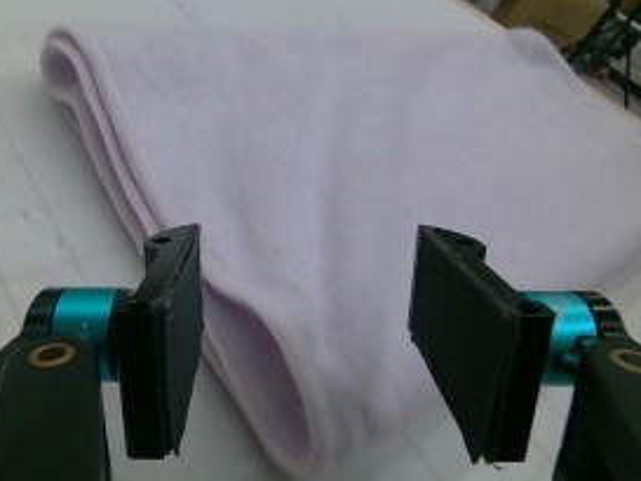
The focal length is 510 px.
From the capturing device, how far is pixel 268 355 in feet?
0.339

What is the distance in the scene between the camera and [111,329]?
70 millimetres

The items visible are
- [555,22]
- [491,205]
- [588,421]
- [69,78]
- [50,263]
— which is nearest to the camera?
[588,421]

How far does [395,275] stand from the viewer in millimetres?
167

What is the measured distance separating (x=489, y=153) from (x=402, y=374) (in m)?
0.146

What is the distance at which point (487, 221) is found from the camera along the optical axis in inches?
8.23

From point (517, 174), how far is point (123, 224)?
17.5 centimetres

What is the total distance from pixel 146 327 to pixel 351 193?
125mm

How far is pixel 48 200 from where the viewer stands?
15.3 cm

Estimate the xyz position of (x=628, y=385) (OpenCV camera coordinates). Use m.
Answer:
(0.037, 0.018, 0.067)

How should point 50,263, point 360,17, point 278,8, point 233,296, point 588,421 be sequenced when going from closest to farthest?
point 588,421, point 233,296, point 50,263, point 278,8, point 360,17

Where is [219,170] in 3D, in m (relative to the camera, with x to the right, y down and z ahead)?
(-0.033, -0.023, 0.161)

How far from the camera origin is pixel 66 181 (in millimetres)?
161

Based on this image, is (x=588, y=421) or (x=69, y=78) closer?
(x=588, y=421)

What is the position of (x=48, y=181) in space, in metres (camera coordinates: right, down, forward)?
(-0.089, -0.019, 0.158)

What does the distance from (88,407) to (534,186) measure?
227 millimetres

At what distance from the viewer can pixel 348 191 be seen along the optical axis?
0.595 ft

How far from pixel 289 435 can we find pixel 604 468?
0.199 ft

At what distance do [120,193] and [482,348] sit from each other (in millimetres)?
122

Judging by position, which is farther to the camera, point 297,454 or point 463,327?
point 297,454

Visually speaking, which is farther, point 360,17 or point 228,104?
point 360,17

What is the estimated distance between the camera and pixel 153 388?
6.5 centimetres

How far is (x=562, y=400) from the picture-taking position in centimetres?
18.5
